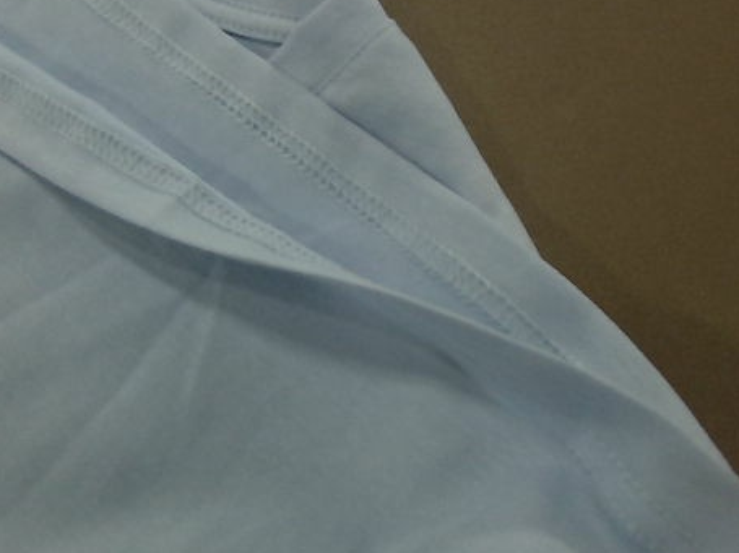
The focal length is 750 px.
From the viewpoint of this photo, point [26, 132] is 21.2 cm away.
The Euclidean distance from point [241, 304] to point [99, 388] measures 4.1 cm.
The Euclidean distance from point [540, 44] to point [315, 34] measures 6.1 cm.
